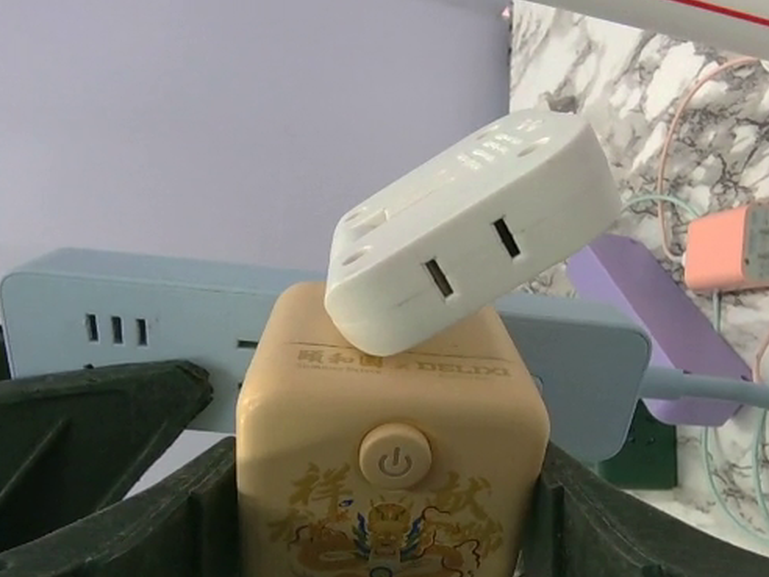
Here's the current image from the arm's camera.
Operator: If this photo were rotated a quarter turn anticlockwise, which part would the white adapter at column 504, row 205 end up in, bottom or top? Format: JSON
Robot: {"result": "top"}
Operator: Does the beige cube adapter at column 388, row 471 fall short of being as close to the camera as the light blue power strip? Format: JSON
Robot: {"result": "no"}
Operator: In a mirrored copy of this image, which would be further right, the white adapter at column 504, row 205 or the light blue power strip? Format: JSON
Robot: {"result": "the light blue power strip"}
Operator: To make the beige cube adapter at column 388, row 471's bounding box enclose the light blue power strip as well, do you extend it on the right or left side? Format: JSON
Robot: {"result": "left"}
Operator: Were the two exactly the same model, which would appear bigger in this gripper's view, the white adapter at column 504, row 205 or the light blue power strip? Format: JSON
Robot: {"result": "the white adapter"}
